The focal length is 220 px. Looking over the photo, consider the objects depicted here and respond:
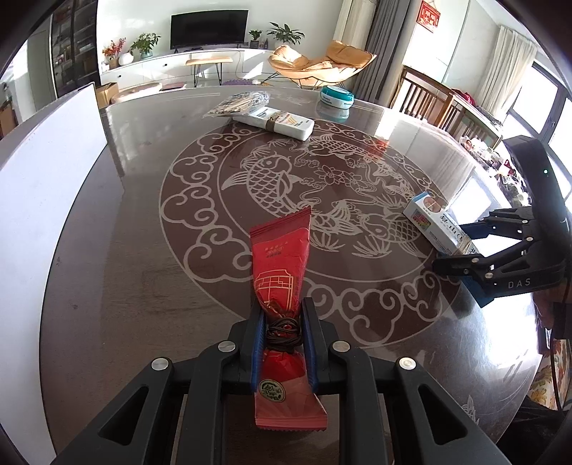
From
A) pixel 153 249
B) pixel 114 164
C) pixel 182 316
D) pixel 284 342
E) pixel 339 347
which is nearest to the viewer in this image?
pixel 339 347

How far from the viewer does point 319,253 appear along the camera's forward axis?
159 millimetres

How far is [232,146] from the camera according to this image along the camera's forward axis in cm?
22.4

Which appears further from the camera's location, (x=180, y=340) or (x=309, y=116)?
(x=309, y=116)

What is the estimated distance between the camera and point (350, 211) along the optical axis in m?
0.191

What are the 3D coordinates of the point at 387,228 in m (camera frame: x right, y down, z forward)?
(0.101, -0.016, 0.188)

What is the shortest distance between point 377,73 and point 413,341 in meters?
2.718

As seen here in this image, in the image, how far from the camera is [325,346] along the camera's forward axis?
74mm

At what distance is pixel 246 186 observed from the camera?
0.617 ft

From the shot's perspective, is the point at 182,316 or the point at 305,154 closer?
the point at 182,316

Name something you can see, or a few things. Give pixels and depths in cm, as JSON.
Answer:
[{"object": "red snack packet", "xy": [281, 272], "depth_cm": 10.1}]

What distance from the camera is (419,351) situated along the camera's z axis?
4.97 inches

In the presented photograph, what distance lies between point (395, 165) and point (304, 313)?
277 millimetres

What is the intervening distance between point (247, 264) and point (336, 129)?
269mm

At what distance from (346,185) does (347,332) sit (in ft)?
0.483

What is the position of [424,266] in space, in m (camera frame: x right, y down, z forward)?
(0.134, 0.020, 0.170)

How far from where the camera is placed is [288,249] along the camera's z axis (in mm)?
106

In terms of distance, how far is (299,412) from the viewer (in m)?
0.067
